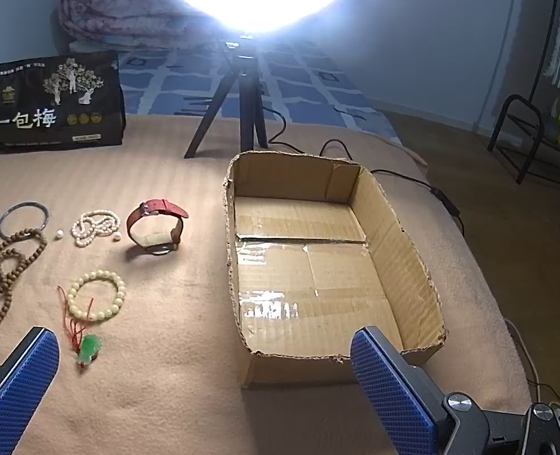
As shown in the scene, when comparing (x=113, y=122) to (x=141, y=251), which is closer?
(x=141, y=251)

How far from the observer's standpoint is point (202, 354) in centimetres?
27.0

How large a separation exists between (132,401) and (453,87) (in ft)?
6.871

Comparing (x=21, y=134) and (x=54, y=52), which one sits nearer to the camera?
(x=21, y=134)

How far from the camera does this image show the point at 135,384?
0.774 ft

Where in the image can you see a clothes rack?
(539, 123)

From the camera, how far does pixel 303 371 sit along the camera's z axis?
0.756ft

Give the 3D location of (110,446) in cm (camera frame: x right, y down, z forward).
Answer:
(-11.4, 16.3, 19.4)

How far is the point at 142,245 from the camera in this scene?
34.1cm

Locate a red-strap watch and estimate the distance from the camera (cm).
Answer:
(154,229), 37.2 cm

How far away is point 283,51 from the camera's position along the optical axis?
1.199 metres

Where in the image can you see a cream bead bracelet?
(97, 295)

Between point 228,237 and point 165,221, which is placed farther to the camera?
point 165,221

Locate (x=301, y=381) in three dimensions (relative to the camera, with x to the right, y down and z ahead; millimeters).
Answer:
(21, 119, 251)

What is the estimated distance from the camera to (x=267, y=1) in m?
0.343

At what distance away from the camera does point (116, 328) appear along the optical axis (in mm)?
268

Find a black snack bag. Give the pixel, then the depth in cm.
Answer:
(53, 101), 42.4 cm

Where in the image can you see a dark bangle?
(23,218)

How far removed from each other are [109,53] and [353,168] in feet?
1.252

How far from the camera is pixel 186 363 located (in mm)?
262

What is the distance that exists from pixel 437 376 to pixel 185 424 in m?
0.235

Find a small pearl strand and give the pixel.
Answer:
(95,226)

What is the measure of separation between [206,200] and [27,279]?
234 mm
